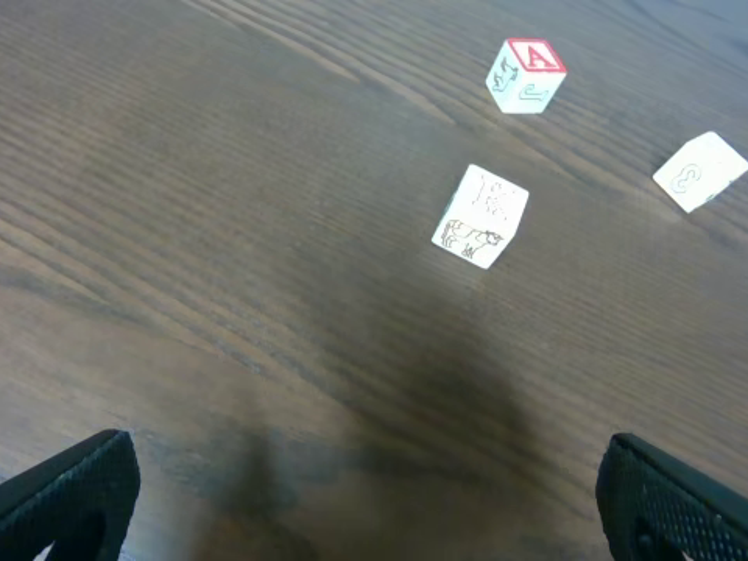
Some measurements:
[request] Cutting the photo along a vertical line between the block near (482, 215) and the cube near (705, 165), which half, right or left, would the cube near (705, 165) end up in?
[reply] Right
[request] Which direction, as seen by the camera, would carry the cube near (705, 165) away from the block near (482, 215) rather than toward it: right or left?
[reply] Right
